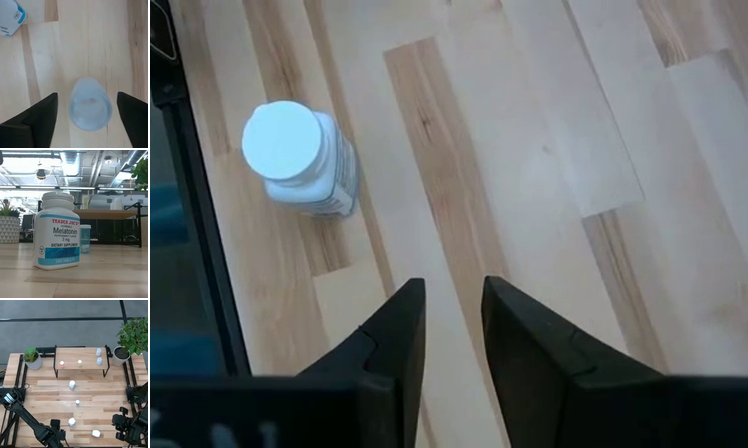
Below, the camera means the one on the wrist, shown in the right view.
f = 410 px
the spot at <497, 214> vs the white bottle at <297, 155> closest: The white bottle at <297, 155>
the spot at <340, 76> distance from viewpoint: 278 millimeters
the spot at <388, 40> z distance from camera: 282 millimeters
